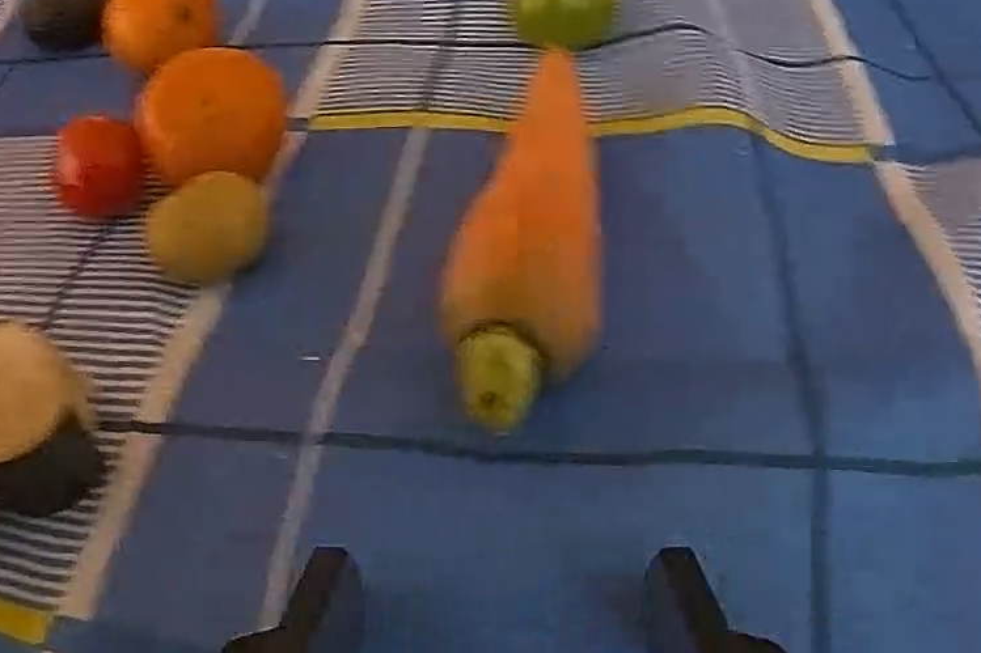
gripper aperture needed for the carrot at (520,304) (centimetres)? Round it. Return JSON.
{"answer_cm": 3}

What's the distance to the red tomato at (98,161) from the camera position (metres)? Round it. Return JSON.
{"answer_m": 0.19}

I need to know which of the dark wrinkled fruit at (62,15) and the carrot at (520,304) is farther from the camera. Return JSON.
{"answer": "dark wrinkled fruit"}

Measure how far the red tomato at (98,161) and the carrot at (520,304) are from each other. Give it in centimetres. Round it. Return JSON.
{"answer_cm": 12}

